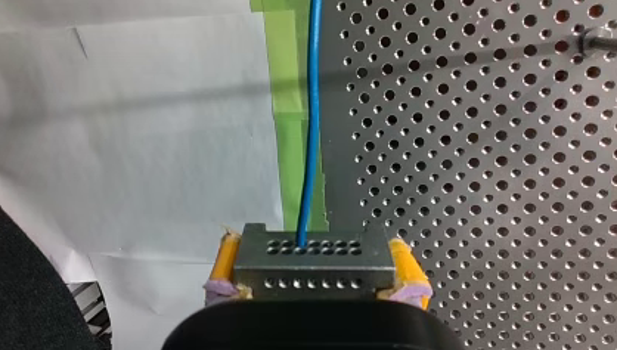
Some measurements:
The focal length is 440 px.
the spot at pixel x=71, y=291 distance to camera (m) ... 0.550
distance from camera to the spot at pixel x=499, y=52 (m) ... 0.326
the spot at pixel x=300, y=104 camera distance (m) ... 0.377
